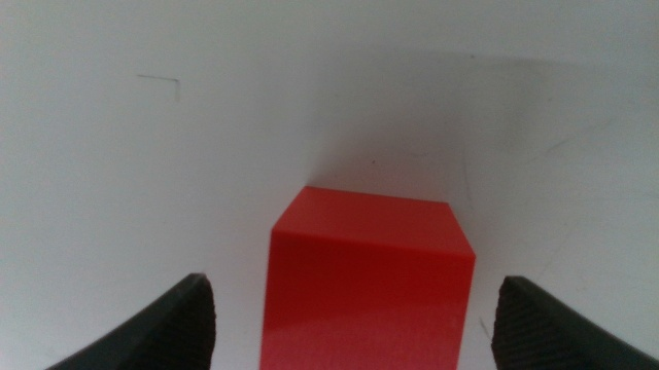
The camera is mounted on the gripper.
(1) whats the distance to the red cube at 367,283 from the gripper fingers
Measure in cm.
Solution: 1.4
